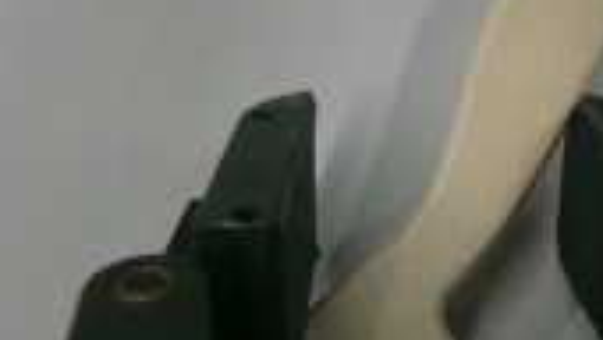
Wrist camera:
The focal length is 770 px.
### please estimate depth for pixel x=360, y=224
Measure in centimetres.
Around 11.4 centimetres

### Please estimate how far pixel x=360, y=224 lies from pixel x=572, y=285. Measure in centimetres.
Around 3.1 centimetres

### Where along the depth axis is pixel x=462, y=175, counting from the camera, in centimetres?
Around 9.7 centimetres

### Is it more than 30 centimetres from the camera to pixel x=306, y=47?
No

